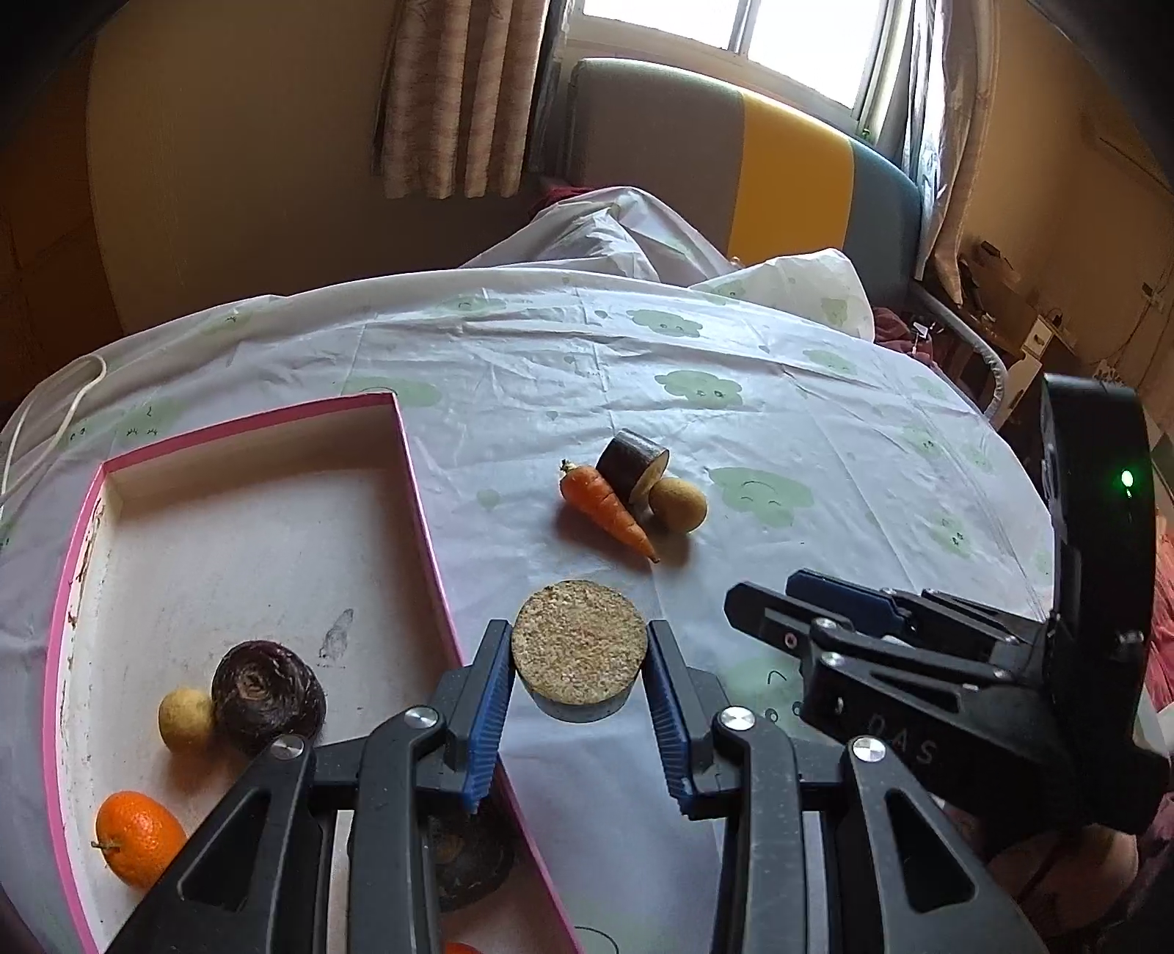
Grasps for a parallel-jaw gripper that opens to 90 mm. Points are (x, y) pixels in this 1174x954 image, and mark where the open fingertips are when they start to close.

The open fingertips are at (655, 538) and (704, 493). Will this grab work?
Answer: Yes

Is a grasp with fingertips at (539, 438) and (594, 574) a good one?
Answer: No

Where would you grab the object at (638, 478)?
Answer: [[594, 436], [673, 556]]

